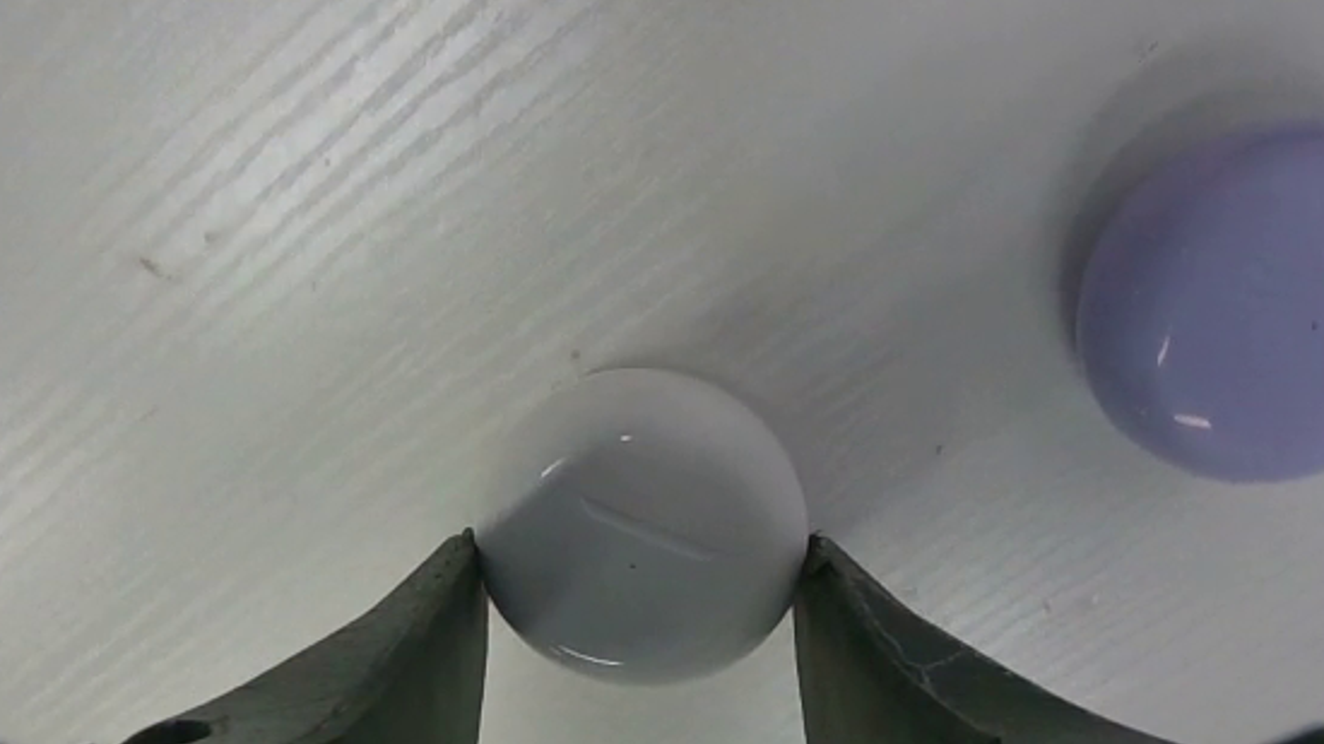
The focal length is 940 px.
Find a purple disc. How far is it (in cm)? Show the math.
Location: (1252, 299)
Opposite edges: (1251, 131), (1251, 480)
Size in the image = 480 - 131 = 349 px
Actual size ≈ 4.6 cm
Depth = focal length · actual size / size in the image = 940 · 4.6 / 349 = 12.4 cm
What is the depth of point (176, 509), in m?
0.155
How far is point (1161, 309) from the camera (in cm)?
12.1
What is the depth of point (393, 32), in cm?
13.0
